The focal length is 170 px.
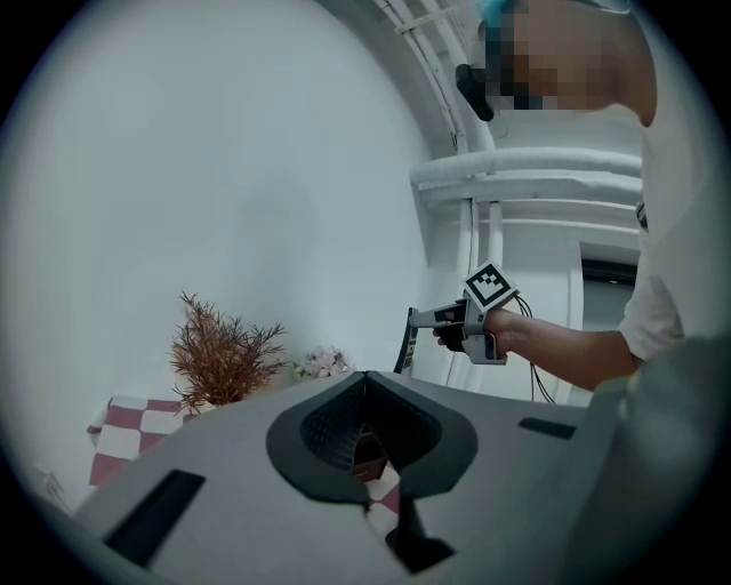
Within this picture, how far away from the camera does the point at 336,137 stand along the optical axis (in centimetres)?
52.9

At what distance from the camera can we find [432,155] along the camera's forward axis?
52.70 inches

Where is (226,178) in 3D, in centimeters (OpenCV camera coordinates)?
(-32.8, -26.8, 30.5)

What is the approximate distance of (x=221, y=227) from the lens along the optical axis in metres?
0.320

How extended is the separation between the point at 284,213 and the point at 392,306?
0.712m

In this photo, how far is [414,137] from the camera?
1037 millimetres

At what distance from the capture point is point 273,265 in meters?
0.435

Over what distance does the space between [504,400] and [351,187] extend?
73.8cm

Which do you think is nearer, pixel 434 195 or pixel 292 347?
pixel 292 347

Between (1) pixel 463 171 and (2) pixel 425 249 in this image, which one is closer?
(1) pixel 463 171

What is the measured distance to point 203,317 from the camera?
288mm

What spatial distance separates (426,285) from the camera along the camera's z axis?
53.27 inches

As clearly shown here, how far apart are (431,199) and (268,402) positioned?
1.419m

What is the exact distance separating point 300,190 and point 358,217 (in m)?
0.266

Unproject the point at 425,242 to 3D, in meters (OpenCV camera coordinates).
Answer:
(0.480, -0.373, 1.276)

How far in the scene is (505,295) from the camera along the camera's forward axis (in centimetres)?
20.9

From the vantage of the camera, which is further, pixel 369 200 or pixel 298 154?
pixel 369 200
